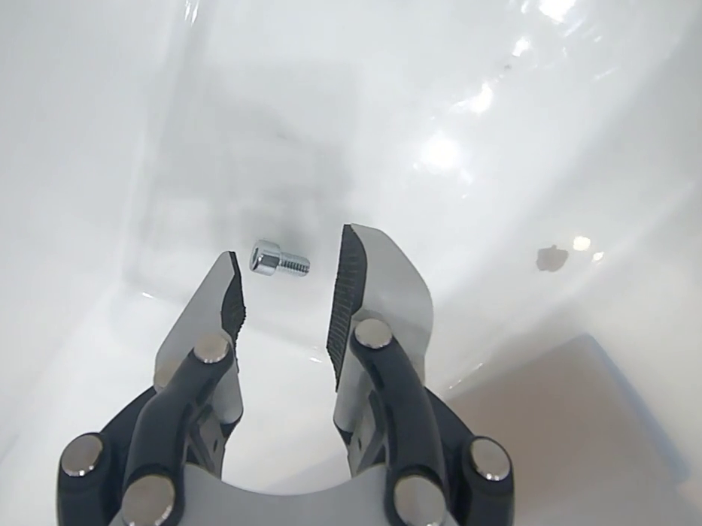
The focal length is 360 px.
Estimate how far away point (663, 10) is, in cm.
9.1
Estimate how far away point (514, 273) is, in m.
0.146
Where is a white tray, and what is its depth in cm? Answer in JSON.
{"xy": [18, 68], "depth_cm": 10.8}
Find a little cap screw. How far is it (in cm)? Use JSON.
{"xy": [279, 261], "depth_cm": 14.6}
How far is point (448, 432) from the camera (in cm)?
7.3
